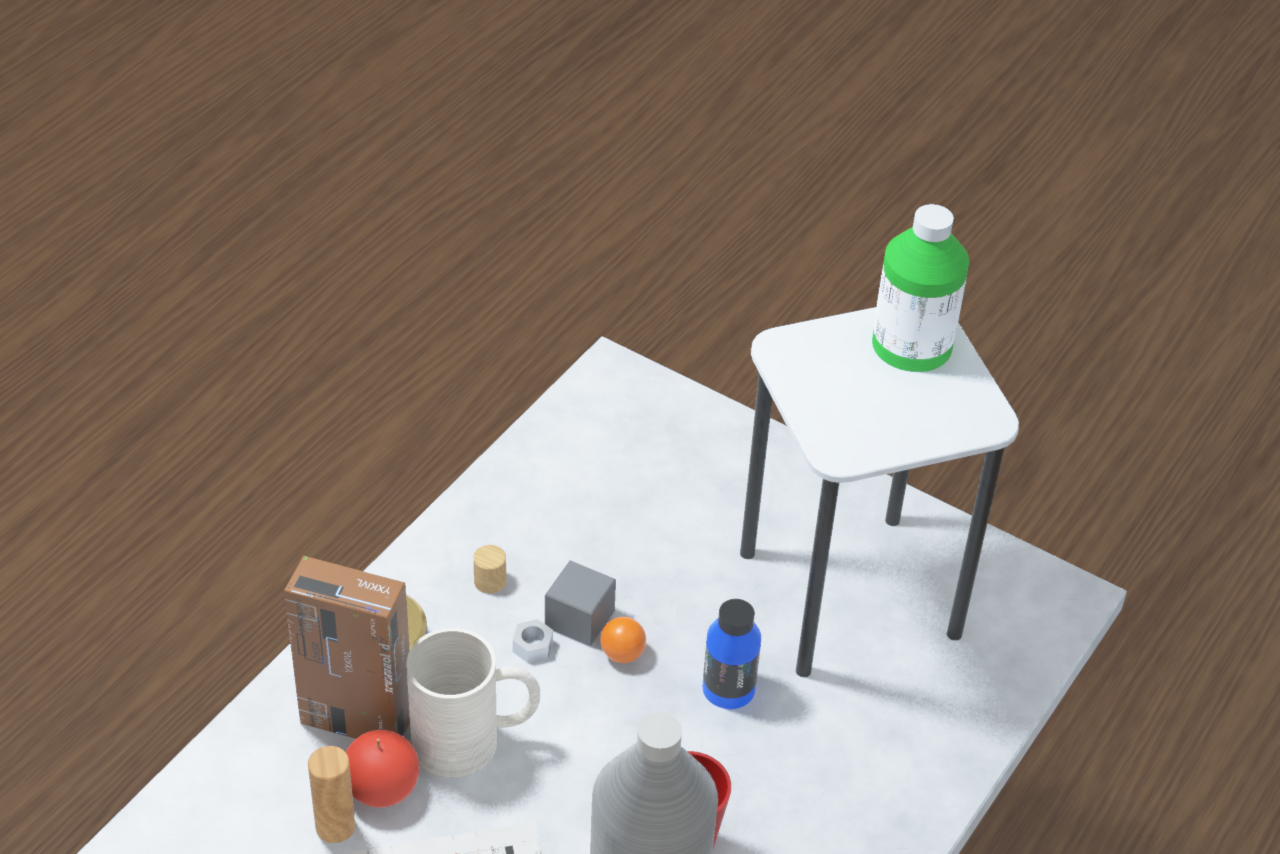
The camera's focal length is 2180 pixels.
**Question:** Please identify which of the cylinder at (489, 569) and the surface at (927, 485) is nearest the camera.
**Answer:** cylinder at (489, 569)

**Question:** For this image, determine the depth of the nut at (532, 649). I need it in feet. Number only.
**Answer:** 6.2

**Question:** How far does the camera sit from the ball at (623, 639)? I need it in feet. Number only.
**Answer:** 6.1

